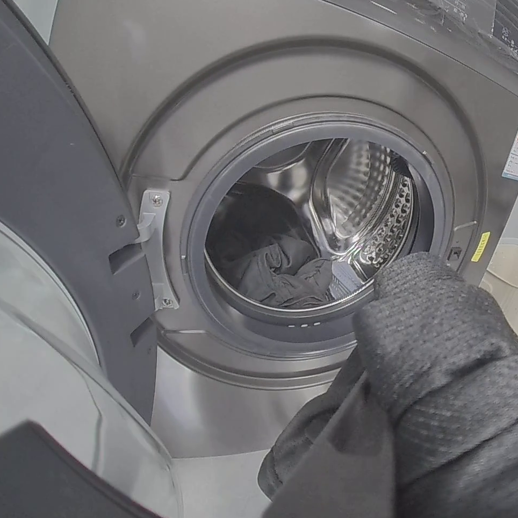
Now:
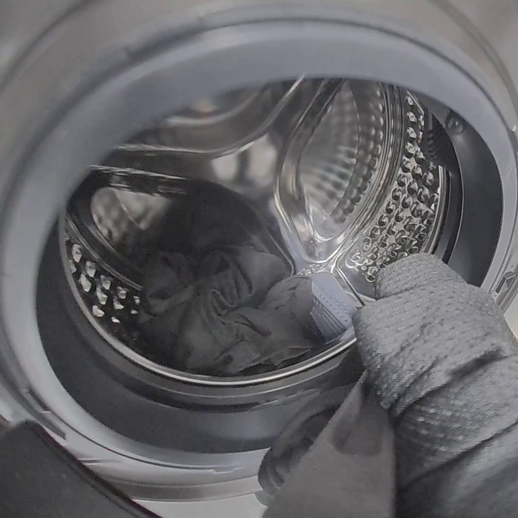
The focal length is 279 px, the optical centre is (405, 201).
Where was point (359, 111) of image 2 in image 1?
[368, 149]
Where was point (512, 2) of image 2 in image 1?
[413, 95]
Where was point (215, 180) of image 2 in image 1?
[268, 186]
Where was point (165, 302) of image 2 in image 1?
[232, 262]
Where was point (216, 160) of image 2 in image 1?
[269, 174]
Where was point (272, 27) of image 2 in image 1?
[314, 125]
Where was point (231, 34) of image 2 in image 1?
[302, 128]
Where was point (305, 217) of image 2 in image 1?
[330, 220]
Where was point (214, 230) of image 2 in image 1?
[266, 222]
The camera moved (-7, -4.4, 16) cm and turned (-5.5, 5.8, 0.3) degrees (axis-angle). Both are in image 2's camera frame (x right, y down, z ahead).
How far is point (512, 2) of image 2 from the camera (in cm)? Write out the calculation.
Same point in image 1: (413, 95)
Lens distortion: too large to triangulate
Estimated depth ≈ 10.8 cm
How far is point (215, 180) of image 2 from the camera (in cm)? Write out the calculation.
Same point in image 1: (268, 186)
Lens distortion: too large to triangulate
Estimated depth ≈ 31.2 cm
